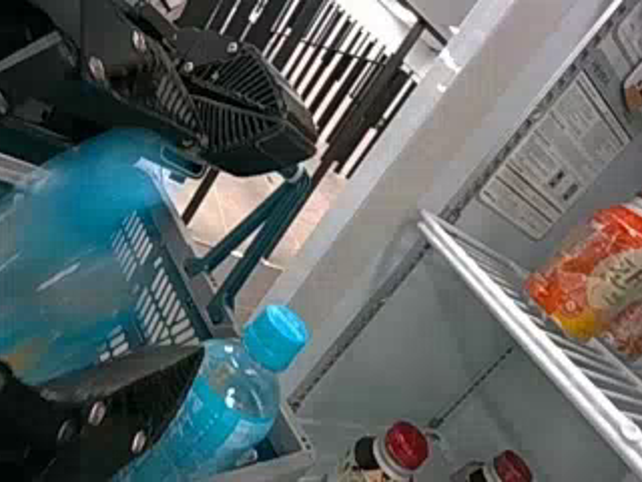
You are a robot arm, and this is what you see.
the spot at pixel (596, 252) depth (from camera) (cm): 30.1
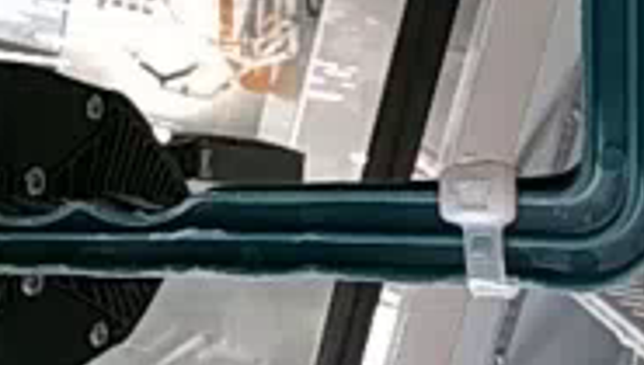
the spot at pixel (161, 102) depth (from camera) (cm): 68.9
